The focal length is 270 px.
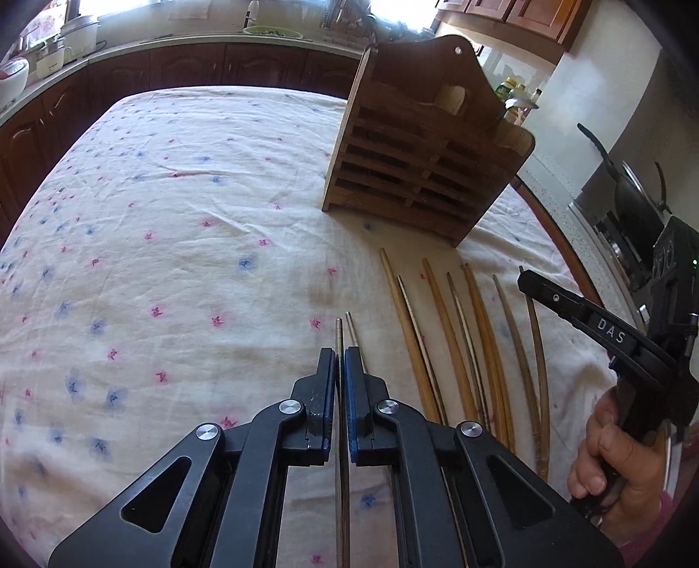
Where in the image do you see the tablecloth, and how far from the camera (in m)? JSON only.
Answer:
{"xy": [175, 219], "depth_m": 0.174}

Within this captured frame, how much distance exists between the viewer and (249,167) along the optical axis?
0.759ft

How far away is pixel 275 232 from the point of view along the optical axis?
0.19 metres

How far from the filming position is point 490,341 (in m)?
0.19

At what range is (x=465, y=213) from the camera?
0.22 metres

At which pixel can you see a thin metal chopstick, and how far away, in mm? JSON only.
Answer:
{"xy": [339, 332], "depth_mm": 161}

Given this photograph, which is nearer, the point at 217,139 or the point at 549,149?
the point at 217,139

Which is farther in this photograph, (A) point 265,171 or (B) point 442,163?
(A) point 265,171

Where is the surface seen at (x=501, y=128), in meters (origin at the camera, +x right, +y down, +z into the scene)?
(0.150, -0.144, 0.180)

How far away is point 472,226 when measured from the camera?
229mm

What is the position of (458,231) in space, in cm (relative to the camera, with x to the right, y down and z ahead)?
(11.7, -5.3, 23.7)

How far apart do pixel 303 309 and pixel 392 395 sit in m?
0.07

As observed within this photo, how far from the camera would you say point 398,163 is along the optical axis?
0.605 feet

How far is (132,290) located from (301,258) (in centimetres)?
11.8

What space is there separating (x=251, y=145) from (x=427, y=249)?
0.21 meters

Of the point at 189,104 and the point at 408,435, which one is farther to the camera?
the point at 189,104

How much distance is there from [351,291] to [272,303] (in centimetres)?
5.4

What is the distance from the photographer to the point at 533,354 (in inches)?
8.01

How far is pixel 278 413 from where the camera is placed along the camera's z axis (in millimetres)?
70
